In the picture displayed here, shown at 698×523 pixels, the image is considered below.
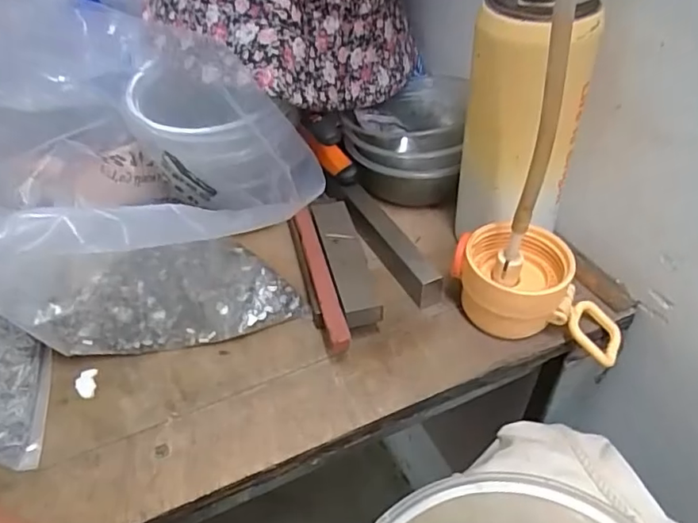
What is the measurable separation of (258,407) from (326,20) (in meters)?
0.260

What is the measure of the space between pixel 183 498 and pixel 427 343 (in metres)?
0.166

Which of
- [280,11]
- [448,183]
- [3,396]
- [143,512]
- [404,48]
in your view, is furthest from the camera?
[404,48]

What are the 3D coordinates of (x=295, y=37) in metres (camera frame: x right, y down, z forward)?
(-0.035, -0.146, 0.367)

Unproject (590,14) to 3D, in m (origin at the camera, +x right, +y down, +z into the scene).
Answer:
(0.125, -0.127, 0.291)

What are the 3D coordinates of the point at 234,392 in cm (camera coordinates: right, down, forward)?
(-6.8, 7.8, 33.4)

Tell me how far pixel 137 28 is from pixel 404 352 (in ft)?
1.039

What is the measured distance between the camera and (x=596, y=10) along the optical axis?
295mm

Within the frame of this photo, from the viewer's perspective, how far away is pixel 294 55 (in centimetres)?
36.8

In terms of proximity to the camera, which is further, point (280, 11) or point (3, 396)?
point (280, 11)

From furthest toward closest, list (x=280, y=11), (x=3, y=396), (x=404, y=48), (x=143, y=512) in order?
(x=404, y=48), (x=280, y=11), (x=3, y=396), (x=143, y=512)

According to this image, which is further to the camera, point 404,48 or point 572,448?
point 404,48

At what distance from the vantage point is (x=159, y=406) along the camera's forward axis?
1.074 feet

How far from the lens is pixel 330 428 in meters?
0.315

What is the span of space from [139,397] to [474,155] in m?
0.262

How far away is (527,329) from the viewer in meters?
0.348

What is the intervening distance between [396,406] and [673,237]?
19.2 cm

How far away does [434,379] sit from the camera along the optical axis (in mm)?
335

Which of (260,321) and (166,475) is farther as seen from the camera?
(260,321)

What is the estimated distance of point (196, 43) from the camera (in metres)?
0.374

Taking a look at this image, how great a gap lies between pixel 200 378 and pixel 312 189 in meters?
0.142

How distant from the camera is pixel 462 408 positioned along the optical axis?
0.399 metres

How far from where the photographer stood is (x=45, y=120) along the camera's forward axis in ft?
1.123
